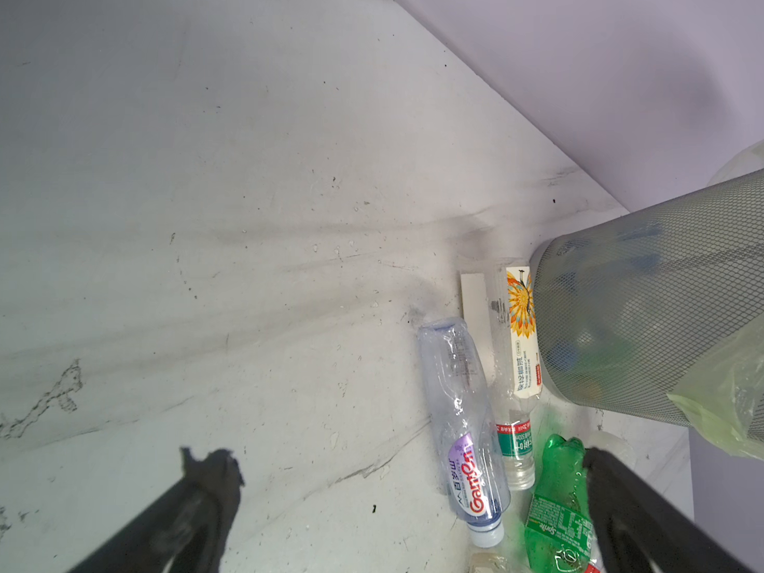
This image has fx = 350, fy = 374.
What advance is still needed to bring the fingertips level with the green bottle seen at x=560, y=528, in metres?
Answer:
around 0.138 metres
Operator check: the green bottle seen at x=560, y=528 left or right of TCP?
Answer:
right
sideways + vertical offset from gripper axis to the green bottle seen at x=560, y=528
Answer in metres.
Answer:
0.143 metres to the right; 0.281 metres down
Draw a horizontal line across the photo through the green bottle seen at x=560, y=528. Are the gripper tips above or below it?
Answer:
above
